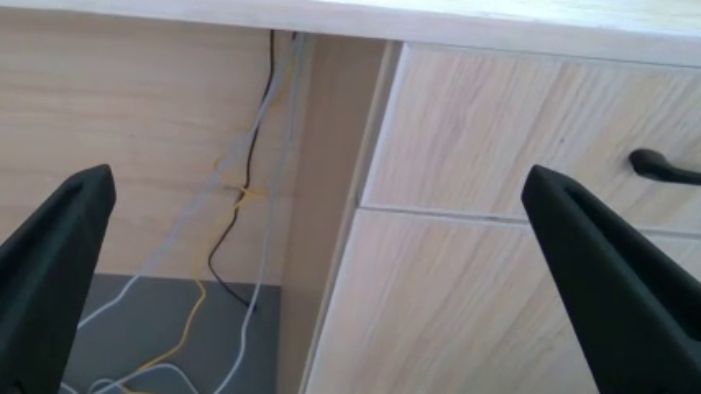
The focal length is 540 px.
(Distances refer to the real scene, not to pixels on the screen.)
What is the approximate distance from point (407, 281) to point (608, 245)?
39.3 cm

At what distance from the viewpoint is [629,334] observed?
99mm

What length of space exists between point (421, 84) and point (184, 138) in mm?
674

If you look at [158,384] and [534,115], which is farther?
[158,384]

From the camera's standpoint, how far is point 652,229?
0.46 m

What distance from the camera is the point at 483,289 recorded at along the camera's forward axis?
51.2 cm

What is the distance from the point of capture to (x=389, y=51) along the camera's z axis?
318 mm

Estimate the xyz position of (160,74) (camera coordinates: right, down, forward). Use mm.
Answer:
(-297, -189, 818)

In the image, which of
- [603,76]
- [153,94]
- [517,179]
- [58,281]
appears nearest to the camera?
[58,281]

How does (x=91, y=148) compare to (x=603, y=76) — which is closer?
(x=603, y=76)

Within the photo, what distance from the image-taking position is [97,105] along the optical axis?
856 millimetres

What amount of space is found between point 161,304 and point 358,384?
2.223 ft

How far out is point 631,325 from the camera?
0.324 ft

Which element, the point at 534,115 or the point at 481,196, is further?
the point at 481,196

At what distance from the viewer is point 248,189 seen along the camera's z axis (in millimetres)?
1012

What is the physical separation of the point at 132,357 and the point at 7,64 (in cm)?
61.1

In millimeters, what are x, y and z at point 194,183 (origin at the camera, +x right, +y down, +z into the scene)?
(-295, -24, 994)

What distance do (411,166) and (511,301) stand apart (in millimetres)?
215

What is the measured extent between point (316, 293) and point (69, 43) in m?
0.55

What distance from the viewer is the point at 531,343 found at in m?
0.58

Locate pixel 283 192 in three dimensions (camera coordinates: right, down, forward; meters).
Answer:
(-0.131, -0.006, 1.028)

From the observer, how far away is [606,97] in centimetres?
34.5

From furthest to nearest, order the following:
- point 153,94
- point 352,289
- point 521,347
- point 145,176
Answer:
point 145,176 → point 153,94 → point 521,347 → point 352,289
